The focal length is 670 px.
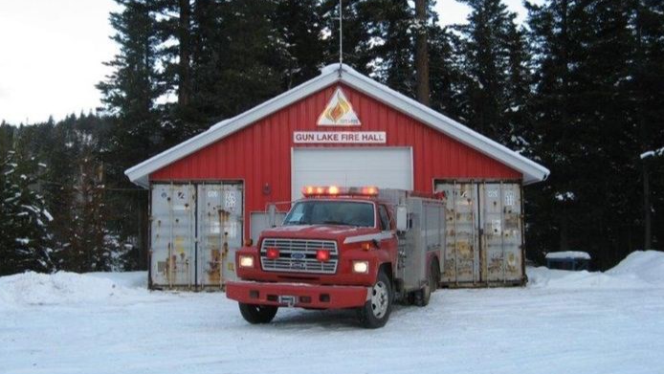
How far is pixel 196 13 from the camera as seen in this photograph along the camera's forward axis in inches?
1270

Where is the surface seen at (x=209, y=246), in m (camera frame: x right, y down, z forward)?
(-3.29, 1.59, 17.84)

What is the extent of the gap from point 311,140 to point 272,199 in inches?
76.2

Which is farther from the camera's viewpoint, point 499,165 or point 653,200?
point 653,200

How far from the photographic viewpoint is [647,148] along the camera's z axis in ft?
97.9

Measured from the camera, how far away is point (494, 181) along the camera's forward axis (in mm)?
18034

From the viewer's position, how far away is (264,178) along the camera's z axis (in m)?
18.0

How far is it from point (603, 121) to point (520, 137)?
4.89 m

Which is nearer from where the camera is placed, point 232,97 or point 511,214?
point 511,214

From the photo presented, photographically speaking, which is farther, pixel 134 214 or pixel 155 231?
pixel 134 214

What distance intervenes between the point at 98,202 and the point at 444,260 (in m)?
20.6

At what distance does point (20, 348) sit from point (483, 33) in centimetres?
3457

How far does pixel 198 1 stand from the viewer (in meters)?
32.5

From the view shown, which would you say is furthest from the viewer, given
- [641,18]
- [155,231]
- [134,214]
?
[134,214]

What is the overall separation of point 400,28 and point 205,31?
381 inches

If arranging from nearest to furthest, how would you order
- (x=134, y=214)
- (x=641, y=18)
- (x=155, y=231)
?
(x=155, y=231) < (x=641, y=18) < (x=134, y=214)

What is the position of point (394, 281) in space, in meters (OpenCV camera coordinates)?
(1.07, 1.62, 11.45)

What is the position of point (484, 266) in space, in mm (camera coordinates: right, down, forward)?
(4099, 2133, 17949)

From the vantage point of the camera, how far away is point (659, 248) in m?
32.5

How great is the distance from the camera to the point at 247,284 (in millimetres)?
10446

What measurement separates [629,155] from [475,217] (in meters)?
16.0

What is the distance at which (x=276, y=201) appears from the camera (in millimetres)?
18042

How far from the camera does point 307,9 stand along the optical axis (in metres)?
38.1
